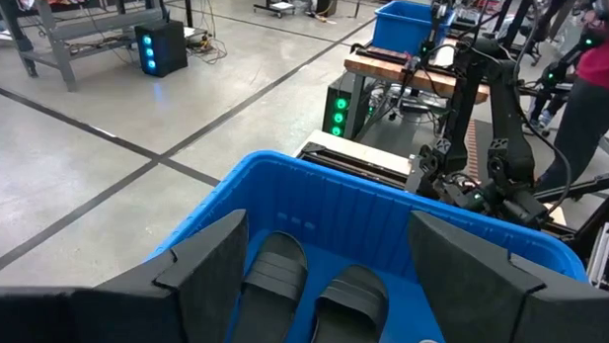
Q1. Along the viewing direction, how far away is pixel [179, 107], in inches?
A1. approx. 118in

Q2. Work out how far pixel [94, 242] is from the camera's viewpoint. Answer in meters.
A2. approx. 1.72m

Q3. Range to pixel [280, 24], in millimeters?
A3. approx. 5545mm

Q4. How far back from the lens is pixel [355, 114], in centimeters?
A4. approx. 227cm

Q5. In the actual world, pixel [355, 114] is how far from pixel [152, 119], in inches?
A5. approx. 70in

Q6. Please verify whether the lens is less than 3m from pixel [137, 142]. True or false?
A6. true

